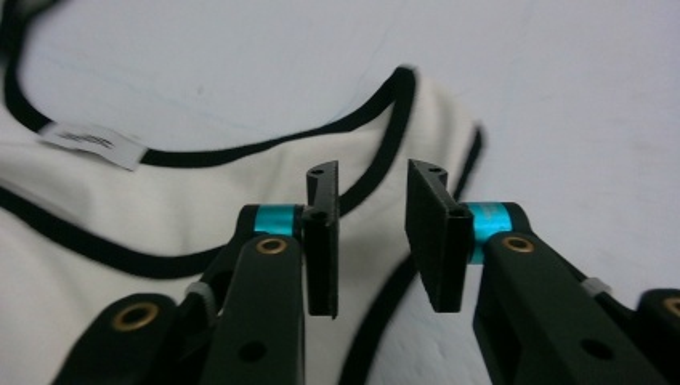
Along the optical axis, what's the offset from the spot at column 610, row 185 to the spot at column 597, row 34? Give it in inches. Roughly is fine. 2 inches
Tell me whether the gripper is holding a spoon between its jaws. No, there is no spoon between the gripper's jaws.
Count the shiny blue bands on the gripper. There are two shiny blue bands on the gripper.
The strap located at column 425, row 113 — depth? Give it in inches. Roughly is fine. 6 inches
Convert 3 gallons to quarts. Three gallons is equal to 12 quarts.
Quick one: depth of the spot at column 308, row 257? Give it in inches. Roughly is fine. 3 inches
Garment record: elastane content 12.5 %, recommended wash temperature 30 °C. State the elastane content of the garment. The garment's elastane content is 12.5 %.
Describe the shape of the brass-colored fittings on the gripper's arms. Round, like rings
